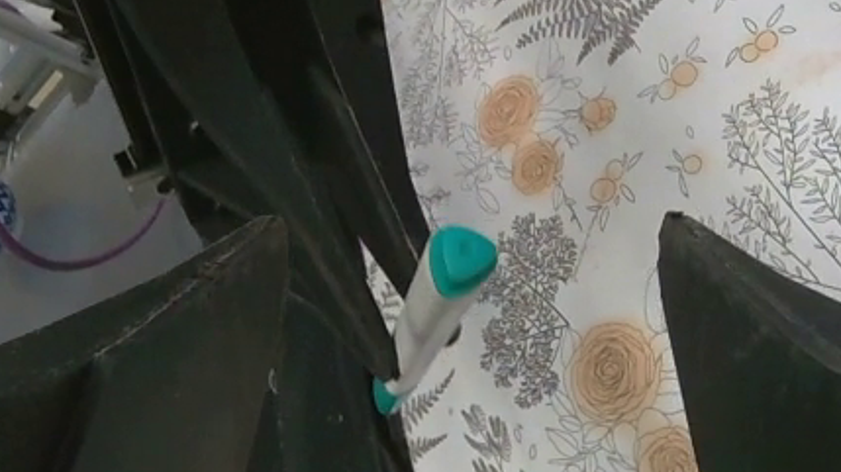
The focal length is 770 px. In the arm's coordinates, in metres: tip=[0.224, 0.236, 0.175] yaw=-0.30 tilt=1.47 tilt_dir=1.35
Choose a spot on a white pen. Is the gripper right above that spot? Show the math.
White pen: at (461, 257)
Spot straight below the gripper: (784, 394)
Gap right in the picture ~ 0.005 m, ignoring height (the point only appears left of the landing spot because of the viewpoint)
Gap up in the picture ~ -0.010 m, ignoring height (the point only appears above the landing spot because of the viewpoint)
Picture right, in the arm's axes = (cos(yaw), sin(yaw)) = (cos(-0.30), sin(-0.30)) = (0.955, -0.296)
Picture up, in the arm's axes = (-sin(yaw), cos(yaw)) = (0.296, 0.955)
Move = gap right * picture right + gap up * picture up = 0.005 * (0.955, -0.296) + (-0.010) * (0.296, 0.955) = (0.002, -0.011) m
Target = tip + move = (0.224, 0.236) + (0.002, -0.011) = (0.226, 0.225) m
Distance to move = sqrt(0.002**2 + (-0.011)**2) = 0.011 m
Lined up (within 0.02 m)? 0.011 < 0.02, so yes
